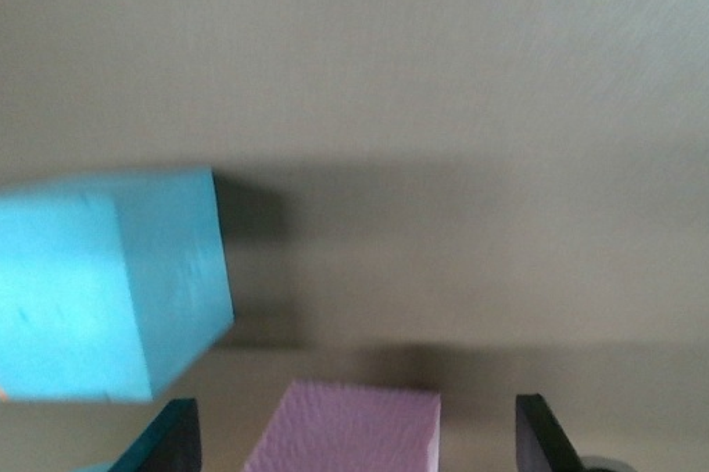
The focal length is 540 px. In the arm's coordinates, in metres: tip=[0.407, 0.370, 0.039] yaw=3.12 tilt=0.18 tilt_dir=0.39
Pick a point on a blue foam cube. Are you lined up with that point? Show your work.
Blue foam cube: pixel (88, 289)
Spot straight below the gripper: (383, 342)
Error right in the picture ≈ -0.075 m
Error up in the picture ≈ 0.038 m
Picture right, in the arm's axes = (cos(yaw), sin(yaw)) = (cos(3.12), sin(3.12)) = (-1.000, 0.022)
Picture up, in the arm's axes = (-sin(yaw), cos(yaw)) = (-0.022, -1.000)
Move = error right * picture right + error up * picture up = -0.075 * (-1.000, 0.022) + 0.038 * (-0.022, -1.000) = (0.074, -0.040) m
New position = tip + move = (0.407, 0.370) + (0.074, -0.040) = (0.481, 0.330) m
Length of the move = sqrt(0.074^2 + (-0.040)^2) = 0.084 m
Lined up (within 0.02 m)? 0.084 >= 0.02, so no
